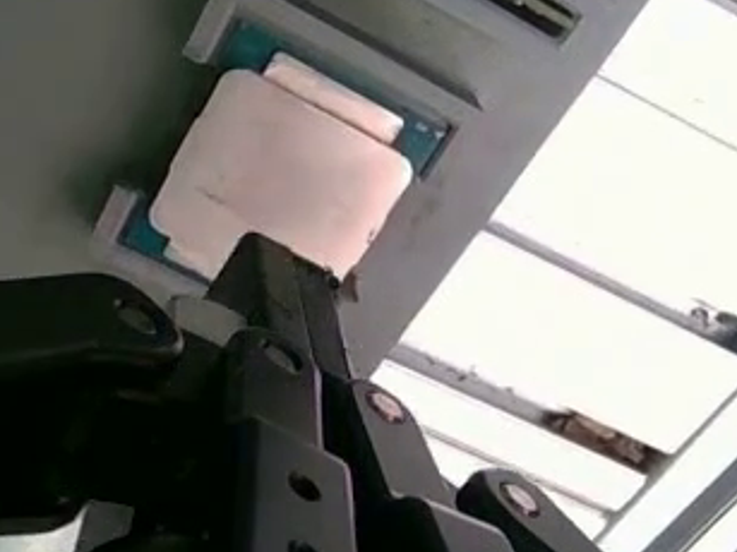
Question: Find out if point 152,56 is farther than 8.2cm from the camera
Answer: yes

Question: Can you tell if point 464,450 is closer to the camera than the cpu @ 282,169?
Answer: no

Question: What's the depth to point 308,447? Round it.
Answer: Approximately 10cm.

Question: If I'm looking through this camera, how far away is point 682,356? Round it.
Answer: 24cm, roughly.

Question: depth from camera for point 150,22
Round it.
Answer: I'd say 19cm.

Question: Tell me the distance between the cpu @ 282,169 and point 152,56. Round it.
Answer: Around 4cm, point to point.

